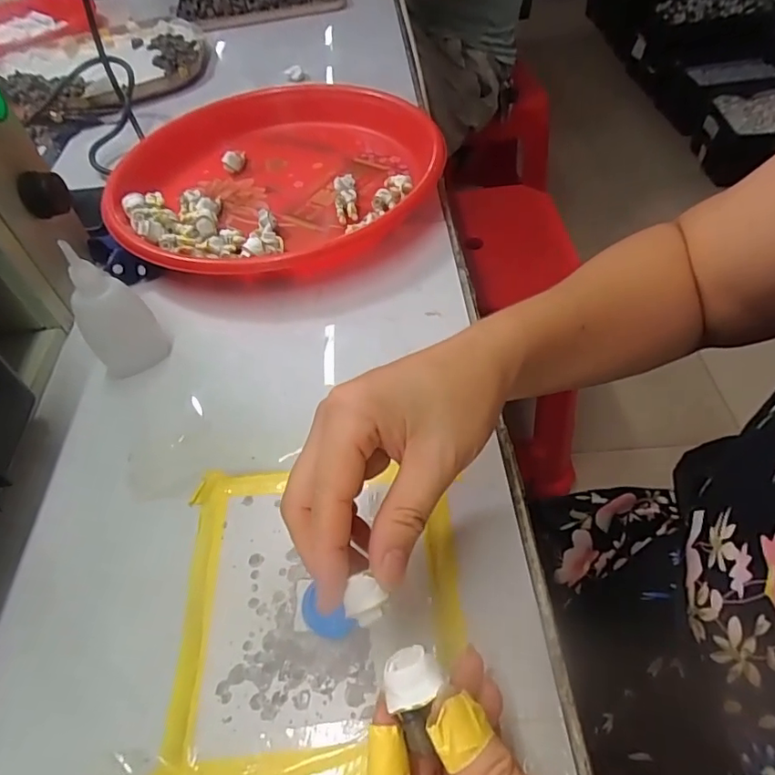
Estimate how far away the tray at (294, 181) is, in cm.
47.6
